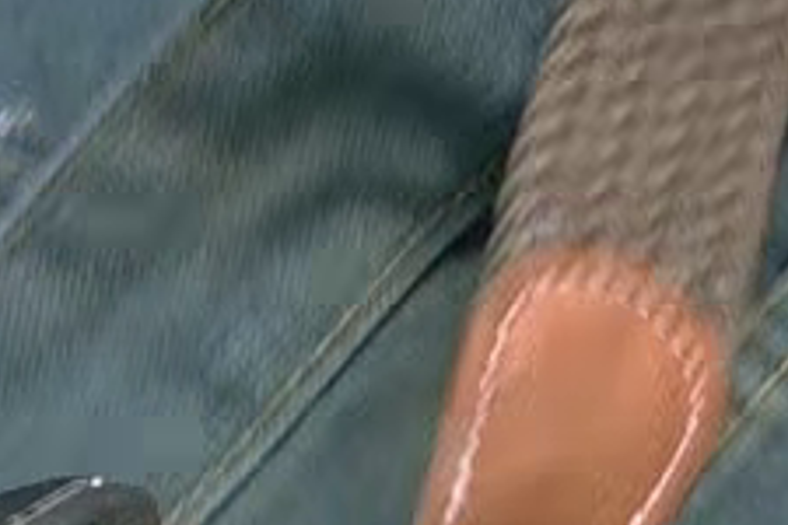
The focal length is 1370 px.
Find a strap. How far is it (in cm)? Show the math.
Pixel: (586, 400)
Endpoints: (524, 121), (771, 187)
Apparent span = sqrt((771 - 524)^2 + (187 - 121)^2) = 256 px
Physical span ≈ 3.1 cm
Distance from the camera = focal length * physical span / apparent span = 1370 * 3.1 / 256 = 16.6 cm
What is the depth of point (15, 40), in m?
0.200
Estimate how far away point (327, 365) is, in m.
0.178
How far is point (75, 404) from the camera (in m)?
0.177
